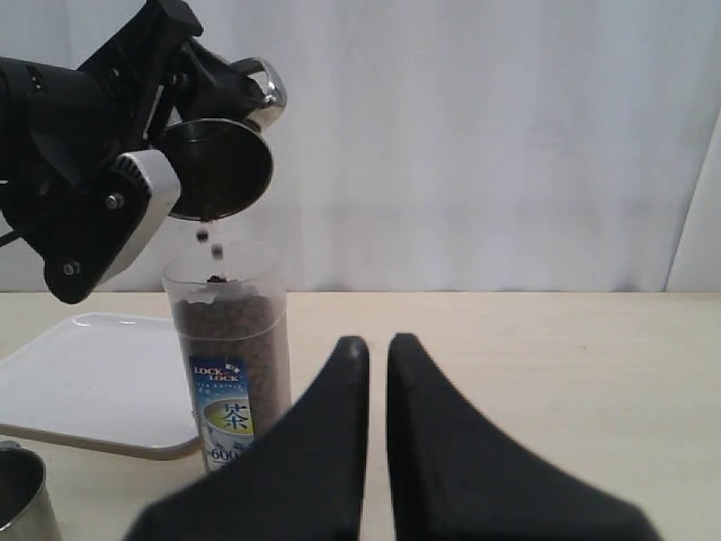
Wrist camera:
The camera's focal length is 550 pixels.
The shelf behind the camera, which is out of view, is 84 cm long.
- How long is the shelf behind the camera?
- The shelf behind the camera is 84 cm long.
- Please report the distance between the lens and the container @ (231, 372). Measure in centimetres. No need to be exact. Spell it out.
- Thirty-seven centimetres.
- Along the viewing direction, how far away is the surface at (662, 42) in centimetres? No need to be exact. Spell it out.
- Sixty centimetres.
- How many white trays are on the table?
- There is one white tray on the table.
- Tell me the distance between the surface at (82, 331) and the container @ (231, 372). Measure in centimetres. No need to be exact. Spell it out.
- Thirty-seven centimetres.
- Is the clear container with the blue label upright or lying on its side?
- Upright
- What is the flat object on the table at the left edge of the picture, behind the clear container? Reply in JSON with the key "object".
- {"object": "white tray"}
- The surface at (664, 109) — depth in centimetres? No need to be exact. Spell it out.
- Sixty-three centimetres.
